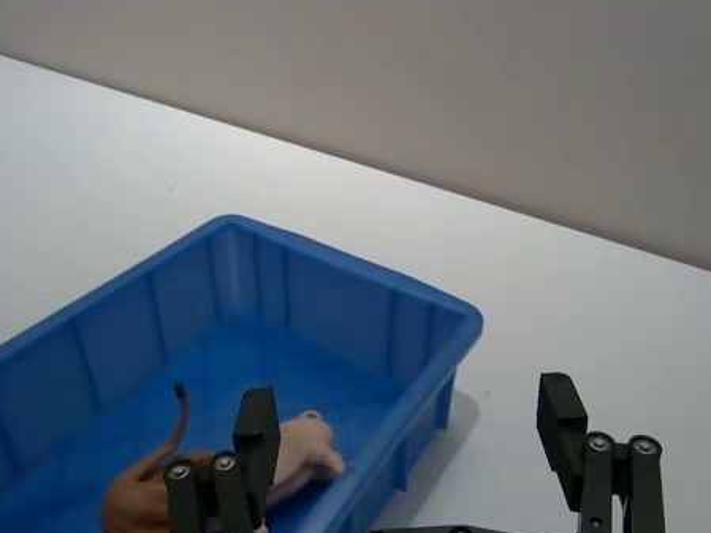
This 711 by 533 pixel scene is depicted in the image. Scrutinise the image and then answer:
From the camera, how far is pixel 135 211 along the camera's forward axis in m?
0.527

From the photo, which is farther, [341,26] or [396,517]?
[341,26]

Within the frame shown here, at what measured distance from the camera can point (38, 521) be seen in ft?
0.973

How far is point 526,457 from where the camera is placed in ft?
1.094

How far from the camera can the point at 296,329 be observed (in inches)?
15.67

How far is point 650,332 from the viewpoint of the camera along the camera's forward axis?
0.418 meters

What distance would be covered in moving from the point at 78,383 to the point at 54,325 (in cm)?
3.8

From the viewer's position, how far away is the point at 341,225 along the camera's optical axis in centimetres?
51.7

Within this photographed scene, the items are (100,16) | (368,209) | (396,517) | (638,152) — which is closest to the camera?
(396,517)

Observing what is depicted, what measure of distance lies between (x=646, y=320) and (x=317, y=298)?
23.5 cm

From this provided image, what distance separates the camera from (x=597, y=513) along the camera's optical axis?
13.3 cm

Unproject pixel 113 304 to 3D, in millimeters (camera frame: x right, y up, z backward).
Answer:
(-124, -19, -327)

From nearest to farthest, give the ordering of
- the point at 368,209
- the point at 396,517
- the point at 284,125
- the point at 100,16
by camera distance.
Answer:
the point at 396,517 → the point at 368,209 → the point at 284,125 → the point at 100,16

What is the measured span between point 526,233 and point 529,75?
0.130 meters

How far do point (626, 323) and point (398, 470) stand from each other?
0.714 ft

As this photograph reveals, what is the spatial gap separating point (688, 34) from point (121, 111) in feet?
1.858

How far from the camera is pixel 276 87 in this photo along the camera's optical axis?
633mm

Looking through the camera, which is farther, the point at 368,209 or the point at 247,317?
the point at 368,209

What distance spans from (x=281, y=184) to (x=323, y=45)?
0.450 ft

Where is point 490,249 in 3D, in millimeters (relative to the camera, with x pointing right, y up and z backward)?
(108, 14, -496)

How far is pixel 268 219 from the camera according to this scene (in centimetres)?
52.3

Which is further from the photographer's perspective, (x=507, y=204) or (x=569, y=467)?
(x=507, y=204)

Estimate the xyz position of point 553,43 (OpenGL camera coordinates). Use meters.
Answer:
(0.153, 0.173, -0.466)
